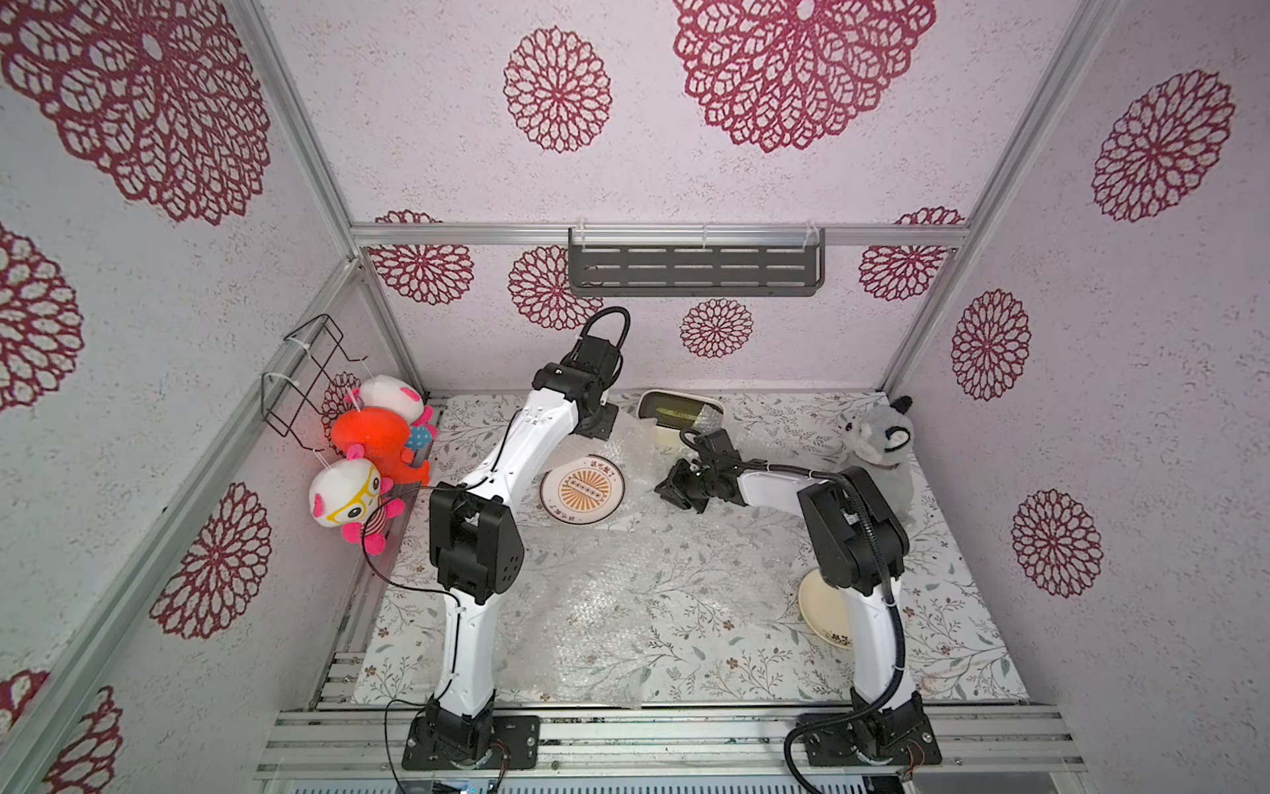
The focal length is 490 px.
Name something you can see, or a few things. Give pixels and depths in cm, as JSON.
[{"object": "red octopus plush toy", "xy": [359, 426], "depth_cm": 90.8}, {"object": "white pink plush top", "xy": [383, 391], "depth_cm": 95.9}]
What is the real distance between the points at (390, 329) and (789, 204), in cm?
87.3
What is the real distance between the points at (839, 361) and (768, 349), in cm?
18.7
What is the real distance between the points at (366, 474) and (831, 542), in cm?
73.7
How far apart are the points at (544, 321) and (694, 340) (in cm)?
35.7
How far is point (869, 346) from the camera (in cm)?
118.0
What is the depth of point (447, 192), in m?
0.904
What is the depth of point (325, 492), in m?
0.804
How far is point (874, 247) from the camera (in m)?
0.994
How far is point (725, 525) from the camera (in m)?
1.005
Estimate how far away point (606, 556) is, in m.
0.948
